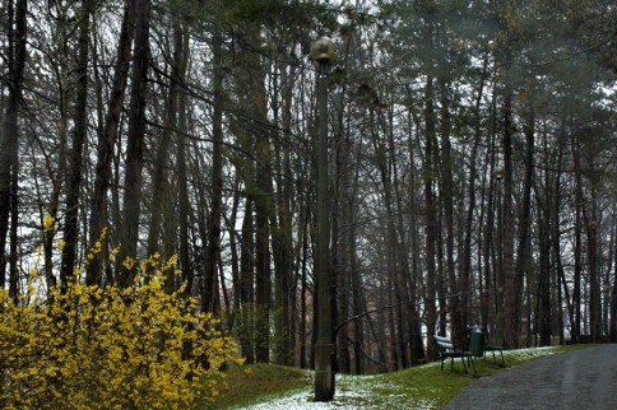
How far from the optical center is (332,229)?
21.3 m

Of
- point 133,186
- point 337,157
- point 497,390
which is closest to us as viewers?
point 133,186

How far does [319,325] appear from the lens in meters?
11.1

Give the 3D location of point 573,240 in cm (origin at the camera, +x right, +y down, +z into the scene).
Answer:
(1381, 187, 4001)

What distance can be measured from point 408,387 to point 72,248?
21.7ft

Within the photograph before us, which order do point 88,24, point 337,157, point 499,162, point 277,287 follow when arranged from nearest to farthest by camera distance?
1. point 88,24
2. point 337,157
3. point 277,287
4. point 499,162

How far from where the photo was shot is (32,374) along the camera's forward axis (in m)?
6.98

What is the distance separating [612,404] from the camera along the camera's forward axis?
463 inches

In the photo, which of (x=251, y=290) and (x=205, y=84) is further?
(x=251, y=290)

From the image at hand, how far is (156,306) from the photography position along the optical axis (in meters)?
7.47

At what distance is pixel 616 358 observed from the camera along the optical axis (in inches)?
769

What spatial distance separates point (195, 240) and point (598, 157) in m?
13.1

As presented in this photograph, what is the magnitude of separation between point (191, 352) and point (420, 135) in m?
17.1

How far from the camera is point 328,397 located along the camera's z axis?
11.2 meters

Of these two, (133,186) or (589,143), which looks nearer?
(133,186)

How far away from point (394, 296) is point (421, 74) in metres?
11.1

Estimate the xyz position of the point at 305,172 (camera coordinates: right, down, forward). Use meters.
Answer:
(-0.08, -0.69, 16.05)

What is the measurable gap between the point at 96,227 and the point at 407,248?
68.7 ft

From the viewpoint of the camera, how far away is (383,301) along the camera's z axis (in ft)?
118

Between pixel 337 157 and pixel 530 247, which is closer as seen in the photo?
pixel 337 157

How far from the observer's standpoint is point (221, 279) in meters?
26.0

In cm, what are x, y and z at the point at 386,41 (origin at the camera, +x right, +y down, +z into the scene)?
(212, -446, 2084)

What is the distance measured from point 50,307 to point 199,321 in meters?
1.54
